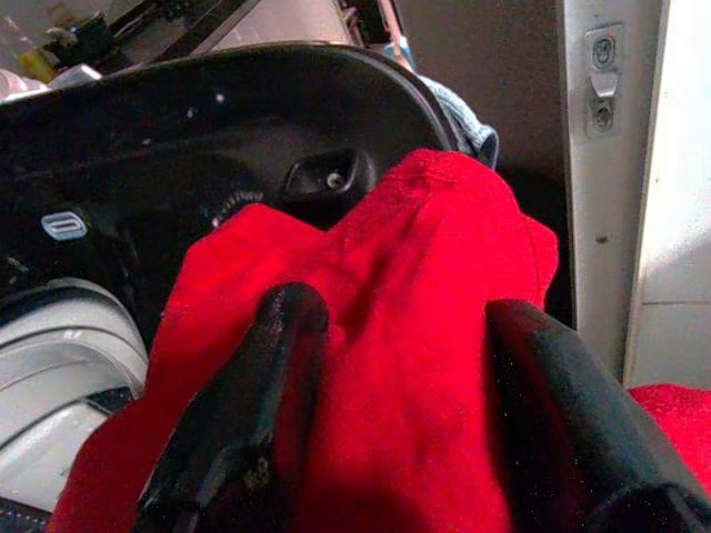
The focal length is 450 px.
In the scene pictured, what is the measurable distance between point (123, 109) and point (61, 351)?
22.6cm

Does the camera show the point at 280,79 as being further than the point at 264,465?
Yes

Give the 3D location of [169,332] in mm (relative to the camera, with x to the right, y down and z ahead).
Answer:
(-62, 21, 146)

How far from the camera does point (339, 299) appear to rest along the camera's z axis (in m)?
0.106

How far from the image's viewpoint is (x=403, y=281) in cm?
9.7

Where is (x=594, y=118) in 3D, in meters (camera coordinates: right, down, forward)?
(0.131, -0.083, 0.252)

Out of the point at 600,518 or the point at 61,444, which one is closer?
the point at 600,518

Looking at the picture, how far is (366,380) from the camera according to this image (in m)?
0.079

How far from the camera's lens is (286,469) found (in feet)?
0.208

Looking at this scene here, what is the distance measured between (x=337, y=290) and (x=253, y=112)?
0.419ft

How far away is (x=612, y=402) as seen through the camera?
62 mm

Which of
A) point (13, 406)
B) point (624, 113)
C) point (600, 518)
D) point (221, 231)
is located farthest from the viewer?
point (13, 406)

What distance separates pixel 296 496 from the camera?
6.6 cm

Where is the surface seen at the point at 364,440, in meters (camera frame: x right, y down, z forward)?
(0.001, 0.027, 0.071)

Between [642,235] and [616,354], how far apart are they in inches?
6.62

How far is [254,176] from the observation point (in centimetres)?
21.1

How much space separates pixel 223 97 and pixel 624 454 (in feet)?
0.674

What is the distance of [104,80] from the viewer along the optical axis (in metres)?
0.229

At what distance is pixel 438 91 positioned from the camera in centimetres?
20.6

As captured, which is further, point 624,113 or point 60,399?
point 60,399

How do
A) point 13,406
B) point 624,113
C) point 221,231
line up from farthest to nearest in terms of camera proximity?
point 13,406 → point 624,113 → point 221,231

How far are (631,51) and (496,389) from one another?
221 mm

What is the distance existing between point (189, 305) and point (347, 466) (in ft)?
0.332
